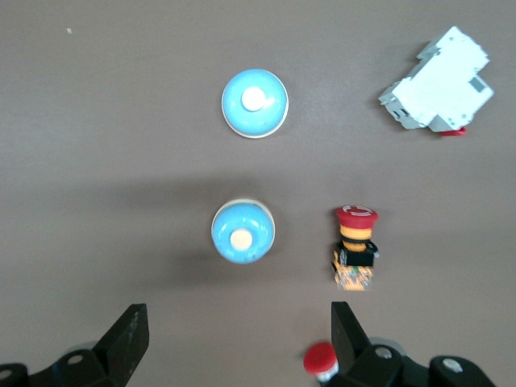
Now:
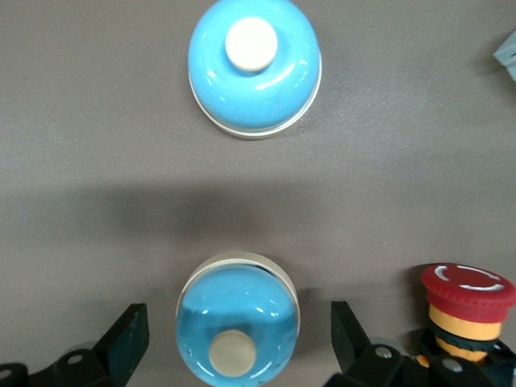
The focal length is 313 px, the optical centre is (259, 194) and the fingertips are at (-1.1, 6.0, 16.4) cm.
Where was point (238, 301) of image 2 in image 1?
[244, 218]
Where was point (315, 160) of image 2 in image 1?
[285, 150]
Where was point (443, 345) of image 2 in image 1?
[345, 244]
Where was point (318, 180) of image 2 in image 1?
[286, 161]
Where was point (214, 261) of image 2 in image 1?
[232, 200]
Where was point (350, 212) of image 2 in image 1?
[303, 178]
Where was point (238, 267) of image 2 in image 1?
[244, 203]
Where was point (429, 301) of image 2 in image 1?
[338, 222]
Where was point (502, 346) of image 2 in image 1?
[372, 244]
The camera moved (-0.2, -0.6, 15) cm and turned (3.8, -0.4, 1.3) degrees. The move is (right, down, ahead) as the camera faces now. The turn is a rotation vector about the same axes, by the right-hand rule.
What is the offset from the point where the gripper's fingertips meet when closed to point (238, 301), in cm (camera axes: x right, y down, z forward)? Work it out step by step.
Same point in image 1: (244, 218)
Lens distortion: small
Corrected for the turn = (244, 218) rotated by (-3.8, 0.4, -1.3) degrees = (247, 239)
Disparity in y = 239 - 301 = -62 px
Pixels from centre = 239 - 194 = 45 px
Depth = (focal length × move down - pixels from centre × move ahead) / disparity = (313 × (-0.6) - 45 × 15) / (-62) = (-187.8 - 675) / (-62) = -862.8 / (-62) = 13.9 cm
Right of the camera = (x - centre x) × depth / focal length = (238 - 259) × 13.9 / 313 = -0.9 cm
Down from the camera = (y - centre y) × depth / focal length = (301 - 194) × 13.9 / 313 = 4.8 cm
From the fingertips = (right, down, depth) - fingertips = (-0.9, 4.8, 13.9) - (-1.1, 6.0, 16.4) = (0.2, -1.2, -2.5) cm
Between the fingers? maybe
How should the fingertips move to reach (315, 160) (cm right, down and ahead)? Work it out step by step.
Same point in image 1: (285, 150)
Lens distortion: small
Corrected for the turn = (285, 150) rotated by (-3.8, 0.4, -1.3) degrees = (286, 170)
Disparity in x = 286 - 315 = -29 px
Pixels from centre = 286 - 259 = 27 px
Depth = (focal length × move right - pixels from centre × move ahead) / disparity = (313 × (-0.2) - 27 × 15) / (-29) = (-62.6 - 405) / (-29) = -467.6 / (-29) = 16.1 cm
Right of the camera = (x - centre x) × depth / focal length = (315 - 259) × 16.1 / 313 = 2.9 cm
Down from the camera = (y - centre y) × depth / focal length = (160 - 194) × 16.1 / 313 = -1.7 cm
From the fingertips = (right, down, depth) - fingertips = (2.9, -1.7, 16.1) - (-1.1, 6.0, 16.4) = (4.0, -7.7, -0.3) cm
Between the fingers? no
